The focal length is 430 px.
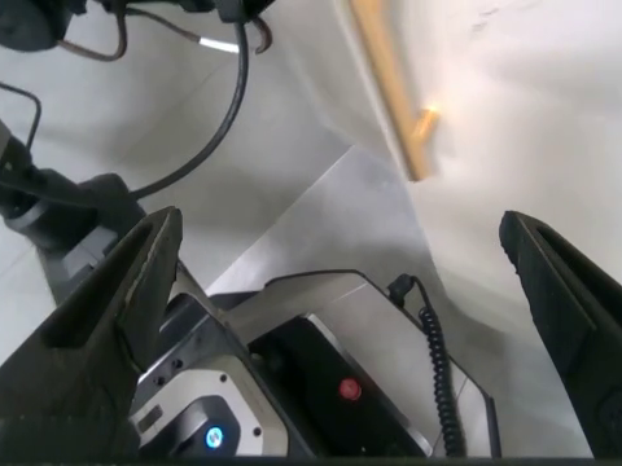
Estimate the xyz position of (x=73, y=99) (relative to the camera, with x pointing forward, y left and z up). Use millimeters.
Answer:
(591, 334, 189)

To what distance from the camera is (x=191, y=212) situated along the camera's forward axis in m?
0.815

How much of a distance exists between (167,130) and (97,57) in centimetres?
15.0

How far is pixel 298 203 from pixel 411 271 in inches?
12.03

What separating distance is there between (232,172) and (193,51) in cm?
23.8

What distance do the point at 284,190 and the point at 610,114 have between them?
2.263 ft

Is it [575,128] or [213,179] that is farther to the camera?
[213,179]

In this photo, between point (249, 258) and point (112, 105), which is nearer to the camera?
point (112, 105)

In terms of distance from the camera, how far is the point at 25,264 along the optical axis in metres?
0.665

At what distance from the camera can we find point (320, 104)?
0.816 m

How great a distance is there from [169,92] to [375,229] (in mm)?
454

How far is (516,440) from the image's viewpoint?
618 mm

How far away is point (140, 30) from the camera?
22.95 inches

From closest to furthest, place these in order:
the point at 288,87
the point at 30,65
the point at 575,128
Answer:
the point at 575,128 → the point at 30,65 → the point at 288,87

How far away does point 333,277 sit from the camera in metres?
0.605

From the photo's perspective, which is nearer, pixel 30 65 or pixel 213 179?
pixel 30 65

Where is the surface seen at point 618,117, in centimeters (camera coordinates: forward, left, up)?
(28.5, -21.1, 8.0)

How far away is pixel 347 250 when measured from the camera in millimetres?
864

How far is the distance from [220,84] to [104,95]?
183 mm

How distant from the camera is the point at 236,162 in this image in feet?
2.651

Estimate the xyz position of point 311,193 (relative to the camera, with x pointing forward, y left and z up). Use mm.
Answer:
(955, -2, 89)

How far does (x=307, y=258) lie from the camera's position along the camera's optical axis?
89.4cm

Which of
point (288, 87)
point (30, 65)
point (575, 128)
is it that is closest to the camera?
point (575, 128)
